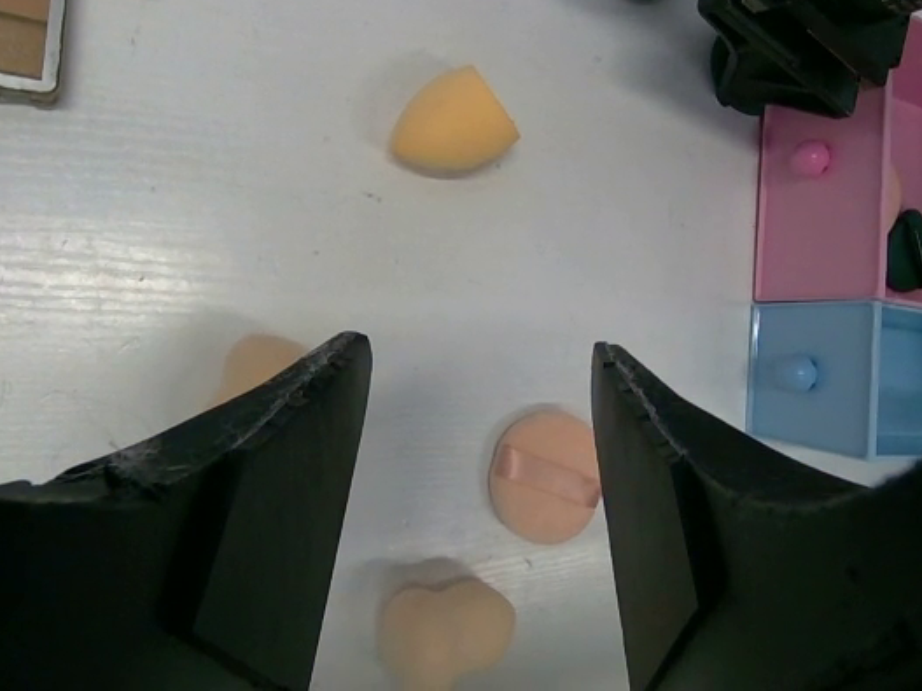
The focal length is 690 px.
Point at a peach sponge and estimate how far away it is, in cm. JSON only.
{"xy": [447, 630], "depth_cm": 25.9}
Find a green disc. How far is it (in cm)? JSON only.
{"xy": [907, 251], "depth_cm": 42.1}
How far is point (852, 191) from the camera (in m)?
0.335
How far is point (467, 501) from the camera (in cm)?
30.1
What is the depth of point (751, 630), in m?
0.059
